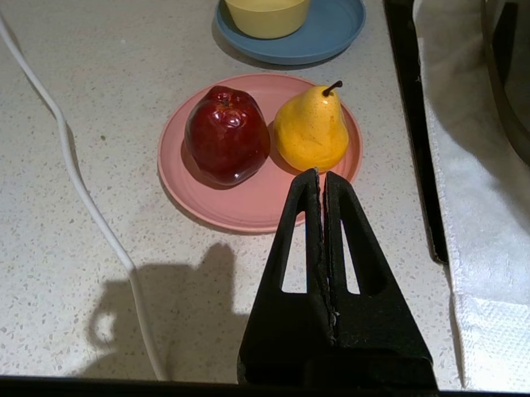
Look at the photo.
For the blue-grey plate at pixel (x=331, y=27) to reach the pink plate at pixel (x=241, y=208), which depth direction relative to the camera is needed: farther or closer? closer
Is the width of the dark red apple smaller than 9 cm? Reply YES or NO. YES
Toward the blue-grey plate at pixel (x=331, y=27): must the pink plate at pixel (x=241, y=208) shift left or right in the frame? right
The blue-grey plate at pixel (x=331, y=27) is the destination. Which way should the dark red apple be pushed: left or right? right
